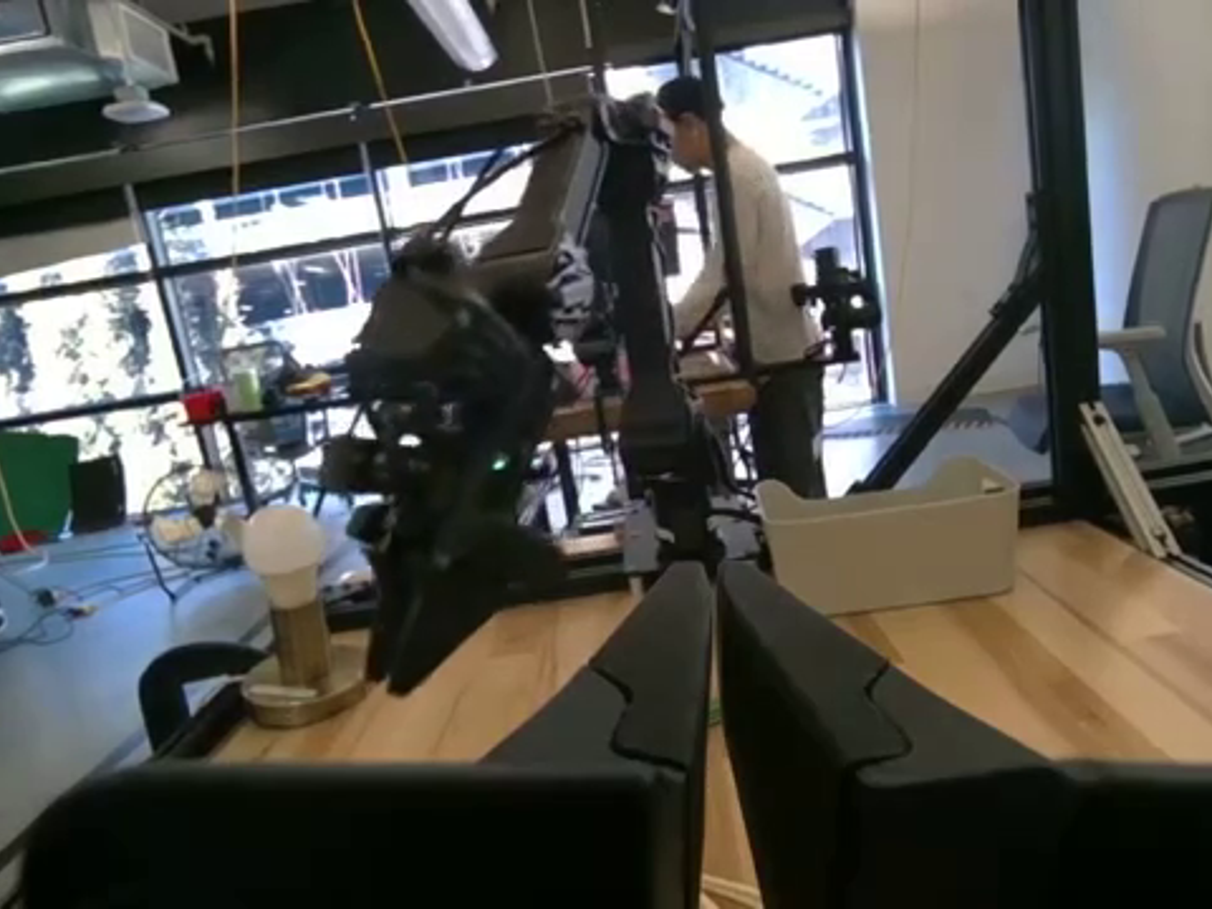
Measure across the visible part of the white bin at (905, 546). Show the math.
Physical span ≈ 18.1 cm
Opposite edges: (772, 551), (1015, 522)
Apparent span = √((1015 − 772)² + (551 − 522)²) = 245 px
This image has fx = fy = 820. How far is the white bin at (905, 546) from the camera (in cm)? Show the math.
Depth = focal length × physical span / apparent span = 820 × 18.1 / 245 = 60.6 cm
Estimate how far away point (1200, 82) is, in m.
3.240
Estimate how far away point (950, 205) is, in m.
3.742
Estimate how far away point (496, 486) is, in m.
0.459
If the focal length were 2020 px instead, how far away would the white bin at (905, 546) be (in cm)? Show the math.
Depth = focal length × physical span / apparent span = 2020 × 18.1 / 245 = 149.2 cm
